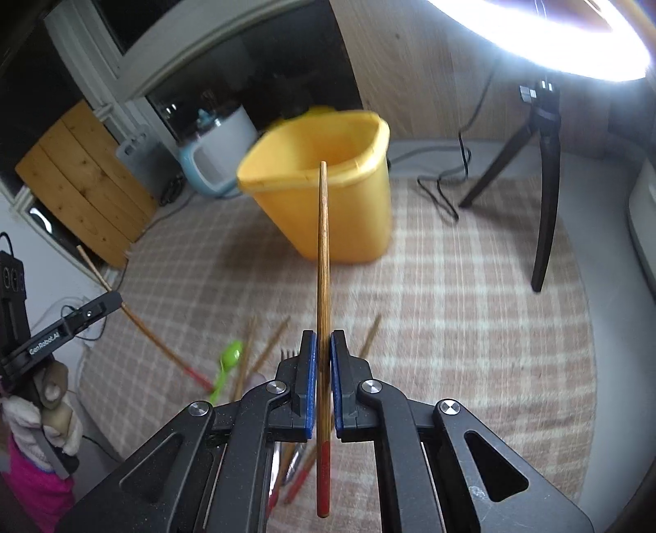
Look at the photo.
> closer one? the point at (159,130) / the point at (314,224)
[A] the point at (314,224) [B] the point at (159,130)
A
> What's the range from the camera to the point at (497,414)?
[A] 24.0 centimetres [B] 10.7 centimetres [C] 36.0 centimetres [D] 16.0 centimetres
D
> How much is the distance from the point at (497,414) to the point at (331,223)?
[A] 5.1 centimetres [B] 11.1 centimetres [C] 23.9 centimetres [D] 2.4 centimetres
C
> So how far away from us is the point at (331,223) in this picture?
[A] 23.2 centimetres [B] 42.4 centimetres
A
> Which of the point at (159,183) and the point at (401,75) is at the front, depth-wise?
[A] the point at (159,183) [B] the point at (401,75)
B
> Could you estimate how far the point at (278,350) is from the camera?
[A] 13.7 centimetres [B] 52.5 centimetres [C] 26.9 centimetres [D] 7.0 centimetres
C
